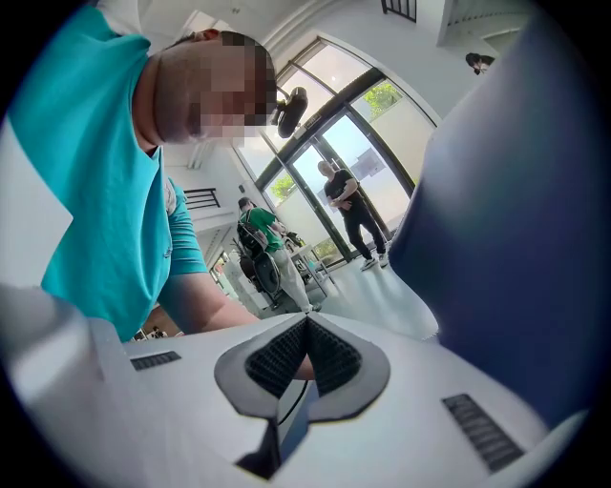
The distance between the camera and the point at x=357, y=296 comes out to 4.9 ft.
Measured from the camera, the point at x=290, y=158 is 8.8 ft away.
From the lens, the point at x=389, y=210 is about 7.3 ft away.
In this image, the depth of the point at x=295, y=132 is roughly 7.9 ft.
